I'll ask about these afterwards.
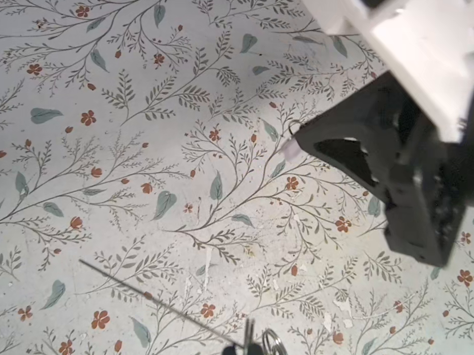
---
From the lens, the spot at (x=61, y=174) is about 36.4 centimeters away.
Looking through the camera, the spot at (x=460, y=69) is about 13.6 centimeters away.
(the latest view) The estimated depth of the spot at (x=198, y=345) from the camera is 34.7 centimeters.
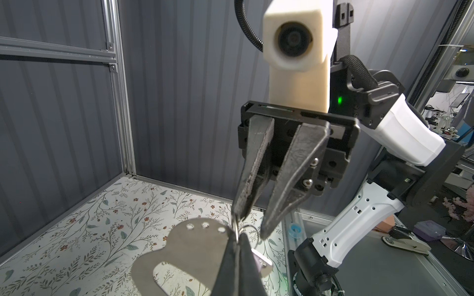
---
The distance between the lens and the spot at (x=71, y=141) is 54.0 centimeters.
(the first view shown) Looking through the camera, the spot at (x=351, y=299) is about 38.6 centimeters away.
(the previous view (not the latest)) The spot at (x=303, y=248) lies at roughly 39.1 centimeters from the camera.
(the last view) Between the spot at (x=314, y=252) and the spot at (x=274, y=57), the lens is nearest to the spot at (x=274, y=57).
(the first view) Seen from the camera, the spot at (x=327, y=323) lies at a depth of 37.4 centimeters.
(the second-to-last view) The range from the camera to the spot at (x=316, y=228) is 40.0 centimeters.
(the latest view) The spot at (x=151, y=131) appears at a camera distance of 72.0 centimeters.
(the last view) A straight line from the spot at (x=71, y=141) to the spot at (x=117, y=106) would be 19.9 centimeters long.
